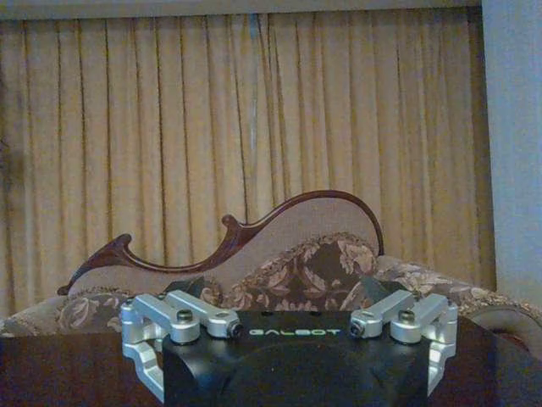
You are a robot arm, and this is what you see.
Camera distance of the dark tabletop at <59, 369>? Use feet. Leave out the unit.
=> 1.5
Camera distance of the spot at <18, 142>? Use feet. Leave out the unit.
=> 7.2
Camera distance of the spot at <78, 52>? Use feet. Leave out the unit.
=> 7.3
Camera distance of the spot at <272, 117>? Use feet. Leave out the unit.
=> 7.4
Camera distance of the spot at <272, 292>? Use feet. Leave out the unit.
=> 4.7
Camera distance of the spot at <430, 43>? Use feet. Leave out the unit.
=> 7.5
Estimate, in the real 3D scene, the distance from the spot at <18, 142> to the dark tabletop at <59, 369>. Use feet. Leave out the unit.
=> 7.6
